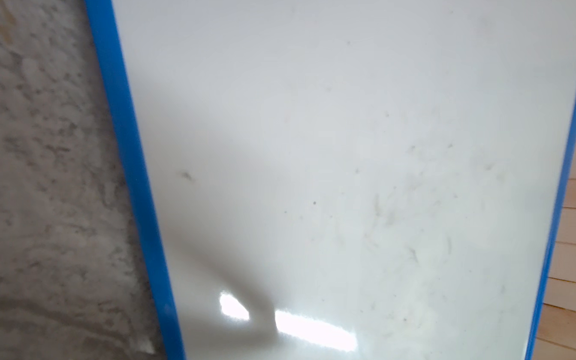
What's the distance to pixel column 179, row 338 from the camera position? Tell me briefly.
The distance between the lens and pixel column 179, row 338 is 8.5 centimeters.

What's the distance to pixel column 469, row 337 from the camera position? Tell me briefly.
The distance between the lens and pixel column 469, row 337 is 20.1 centimeters.

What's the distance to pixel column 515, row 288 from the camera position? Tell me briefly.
The distance between the lens and pixel column 515, row 288 is 23.9 centimeters.

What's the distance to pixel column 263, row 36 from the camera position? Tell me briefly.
The distance between the lens and pixel column 263, row 36 is 8.8 centimeters.

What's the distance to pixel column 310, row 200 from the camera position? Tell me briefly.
The distance between the lens and pixel column 310, row 200 is 10.6 centimeters.

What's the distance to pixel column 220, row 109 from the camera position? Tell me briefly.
The distance between the lens and pixel column 220, row 109 is 8.3 centimeters.

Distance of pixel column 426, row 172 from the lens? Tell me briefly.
Pixel column 426, row 172 lies at roughly 14.6 centimeters from the camera.

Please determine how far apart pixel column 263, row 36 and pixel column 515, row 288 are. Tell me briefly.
The Euclidean distance from pixel column 263, row 36 to pixel column 515, row 288 measures 25.9 centimeters.

